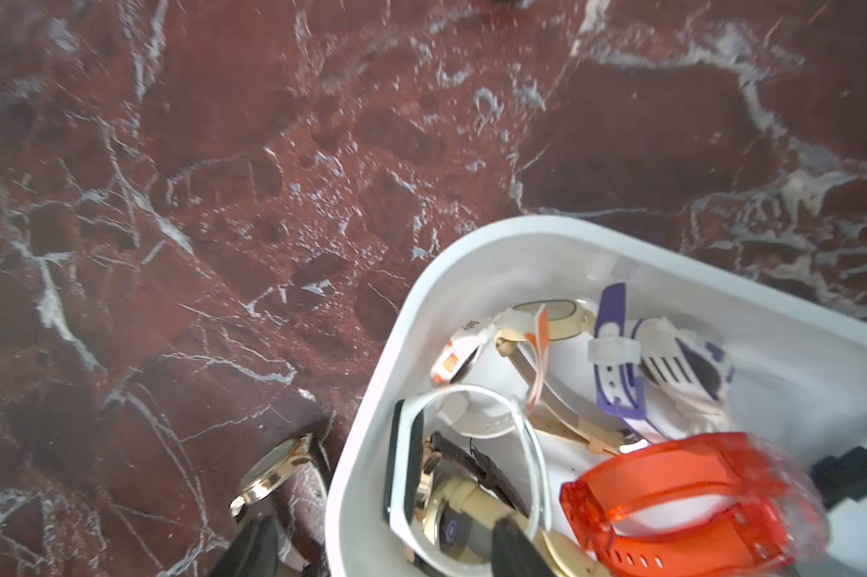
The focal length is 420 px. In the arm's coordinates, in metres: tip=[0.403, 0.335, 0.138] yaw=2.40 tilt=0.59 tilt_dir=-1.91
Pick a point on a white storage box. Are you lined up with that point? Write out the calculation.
White storage box: pixel (834, 386)
Where the gripper would land: (433, 439)
Gap right in the picture: about 0.153 m
Gap up in the picture: about 0.026 m
Picture right, in the arm's axes = (cos(yaw), sin(yaw)) = (cos(2.40), sin(2.40)) = (-0.737, 0.675)
Picture up, in the arm's axes = (-sin(yaw), cos(yaw)) = (-0.675, -0.737)
Move = gap right * picture right + gap up * picture up = 0.153 * (-0.737, 0.675) + 0.026 * (-0.675, -0.737) = (-0.130, 0.084) m
New position = tip + move = (0.403, 0.335) + (-0.130, 0.084) = (0.273, 0.419) m
Distance to move = sqrt((-0.130)^2 + 0.084^2) = 0.155 m
Lined up (within 0.02 m)? 0.155 >= 0.02, so no
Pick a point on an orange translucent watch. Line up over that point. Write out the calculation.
Orange translucent watch: pixel (768, 530)
Where the gripper would land: (433, 439)
Gap right in the picture: about 0.119 m
Gap up in the picture: about -0.021 m
Picture right, in the arm's axes = (cos(yaw), sin(yaw)) = (cos(2.40), sin(2.40)) = (-0.737, 0.675)
Picture up, in the arm's axes = (-sin(yaw), cos(yaw)) = (-0.675, -0.737)
Move = gap right * picture right + gap up * picture up = 0.119 * (-0.737, 0.675) + (-0.021) * (-0.675, -0.737) = (-0.074, 0.096) m
New position = tip + move = (0.403, 0.335) + (-0.074, 0.096) = (0.329, 0.431) m
Distance to move = sqrt((-0.074)^2 + 0.096^2) = 0.121 m
Lined up before moving (within 0.02 m)? 0.121 >= 0.02, so no
